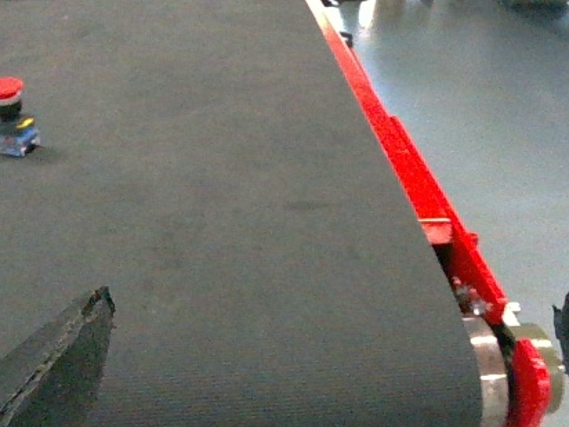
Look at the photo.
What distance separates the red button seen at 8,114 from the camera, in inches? 22.4 inches
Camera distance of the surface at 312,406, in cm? 37.0 centimetres
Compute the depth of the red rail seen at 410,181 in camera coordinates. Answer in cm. 57.0 centimetres
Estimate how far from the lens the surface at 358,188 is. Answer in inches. 21.7 inches
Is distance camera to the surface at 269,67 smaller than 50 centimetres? No
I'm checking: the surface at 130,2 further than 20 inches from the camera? Yes
